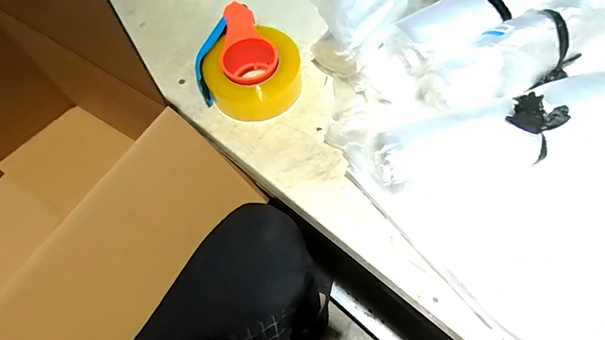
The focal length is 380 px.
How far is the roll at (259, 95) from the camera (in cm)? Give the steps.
Edges: (202, 73), (301, 74)
True size ~ 13.7 cm
Apparent size = sqrt((301 - 202)**2 + (74 - 73)**2) = 99 px
Depth = focal length * true size / apparent size = 380 * 13.7 / 99 = 52.6 cm
